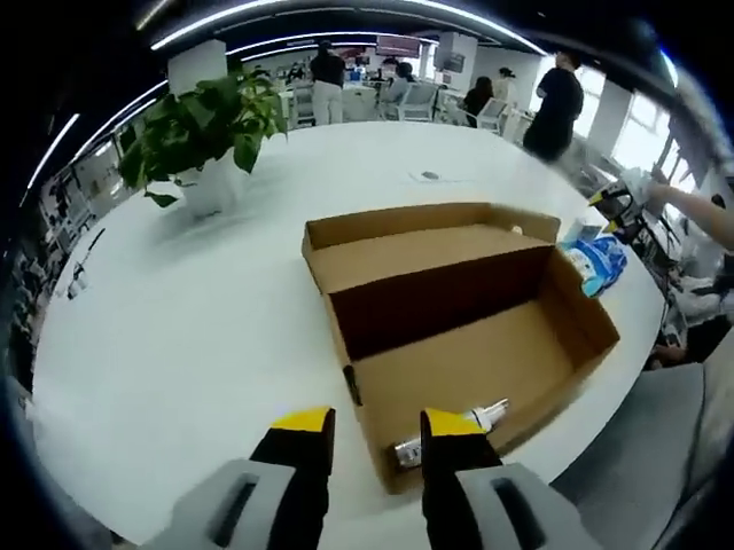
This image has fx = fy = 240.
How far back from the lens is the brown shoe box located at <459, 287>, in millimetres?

238

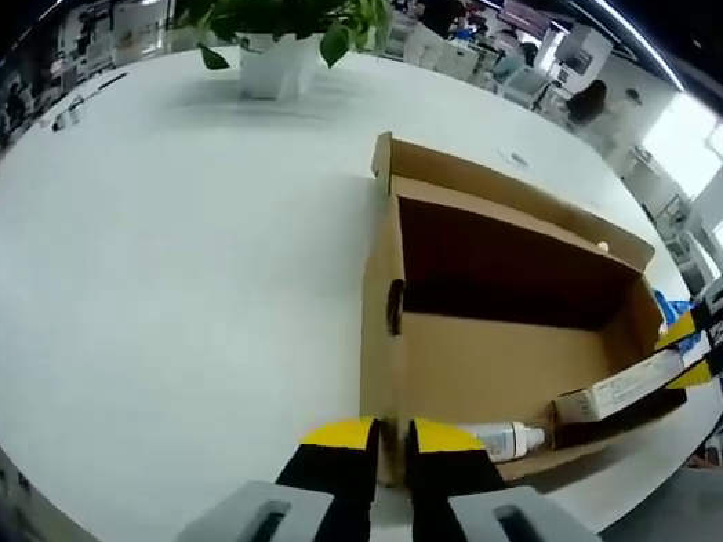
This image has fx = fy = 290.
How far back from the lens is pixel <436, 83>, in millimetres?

702

